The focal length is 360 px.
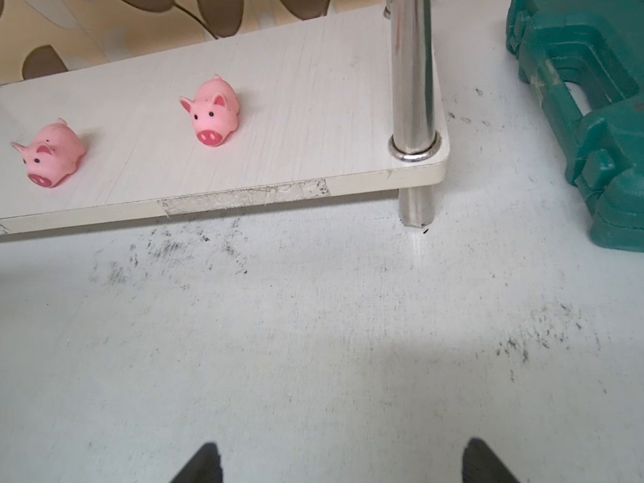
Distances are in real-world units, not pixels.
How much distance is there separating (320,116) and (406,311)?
148 mm

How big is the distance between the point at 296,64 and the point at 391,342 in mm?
243

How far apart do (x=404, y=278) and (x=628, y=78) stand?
18.3 centimetres

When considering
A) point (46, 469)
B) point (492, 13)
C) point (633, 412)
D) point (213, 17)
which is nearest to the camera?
point (633, 412)

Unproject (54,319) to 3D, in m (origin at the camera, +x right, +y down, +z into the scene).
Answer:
(-0.229, 0.063, 0.312)

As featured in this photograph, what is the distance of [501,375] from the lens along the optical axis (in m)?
0.199

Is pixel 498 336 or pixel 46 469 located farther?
pixel 46 469

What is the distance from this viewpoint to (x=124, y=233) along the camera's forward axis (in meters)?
0.357

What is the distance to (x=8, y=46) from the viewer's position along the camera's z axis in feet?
1.879

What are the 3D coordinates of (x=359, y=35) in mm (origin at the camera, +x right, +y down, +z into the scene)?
(35, -172, 332)

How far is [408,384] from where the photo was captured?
0.208 meters

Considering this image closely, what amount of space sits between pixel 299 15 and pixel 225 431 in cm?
48.4

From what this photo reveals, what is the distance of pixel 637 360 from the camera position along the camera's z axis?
0.186 m

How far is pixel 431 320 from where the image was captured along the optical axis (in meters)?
0.228

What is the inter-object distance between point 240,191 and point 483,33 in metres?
0.327

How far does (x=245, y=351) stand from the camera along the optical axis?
24.9 cm

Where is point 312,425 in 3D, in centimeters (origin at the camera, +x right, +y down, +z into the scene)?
(-0.5, 10.2, 20.8)

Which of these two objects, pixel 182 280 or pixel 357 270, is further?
pixel 182 280

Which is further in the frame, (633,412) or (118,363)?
(118,363)

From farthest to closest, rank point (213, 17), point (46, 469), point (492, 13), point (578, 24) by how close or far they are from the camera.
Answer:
point (213, 17)
point (492, 13)
point (578, 24)
point (46, 469)

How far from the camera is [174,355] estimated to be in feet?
0.857

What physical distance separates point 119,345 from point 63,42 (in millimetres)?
499

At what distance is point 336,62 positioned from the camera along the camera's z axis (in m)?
0.314
